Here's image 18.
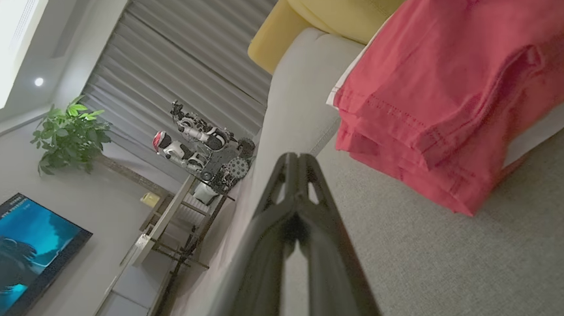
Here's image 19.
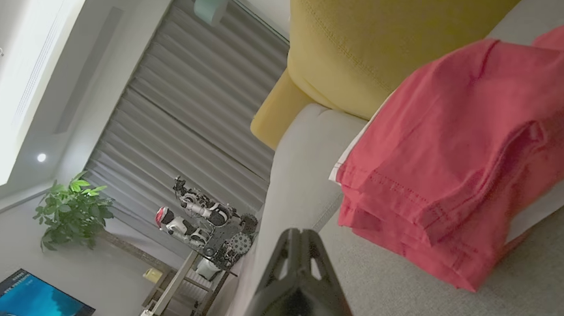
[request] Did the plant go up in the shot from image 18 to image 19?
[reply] No.
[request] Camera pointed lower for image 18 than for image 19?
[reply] Yes.
